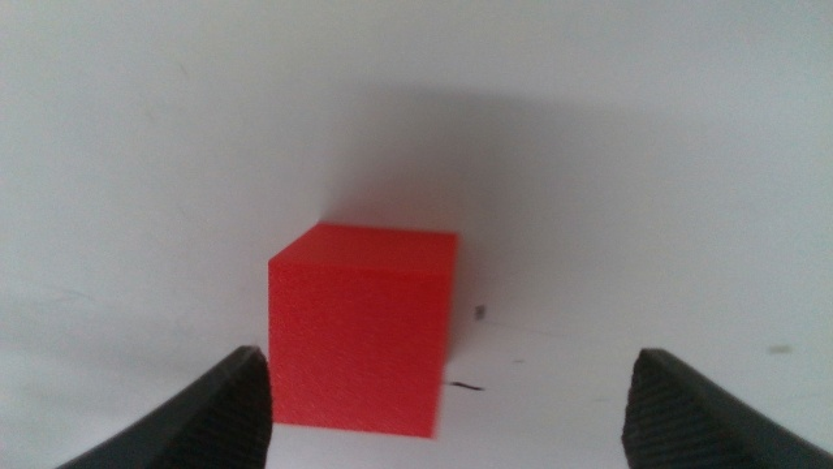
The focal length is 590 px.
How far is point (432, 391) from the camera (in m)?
0.15
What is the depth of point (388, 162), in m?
0.19
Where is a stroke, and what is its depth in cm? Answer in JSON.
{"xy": [465, 386], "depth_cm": 20.6}
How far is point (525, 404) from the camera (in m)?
0.20
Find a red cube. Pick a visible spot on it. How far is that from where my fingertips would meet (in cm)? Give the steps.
Where the fingertips would meet: pixel (444, 396), depth: about 11.9 cm
Red cube: pixel (362, 325), depth: about 15.3 cm
Forward = object depth - fingertip depth = 15.3 - 11.9 = 3.4 cm
Right of the fingertips: about -1.9 cm
Down from the fingertips: about -0.9 cm
Straight-line distance = sqrt(forward^2 + right^2 + down^2) = sqrt(3.4^2 + (-1.9)^2 + (-0.9)^2) = 4.0 cm
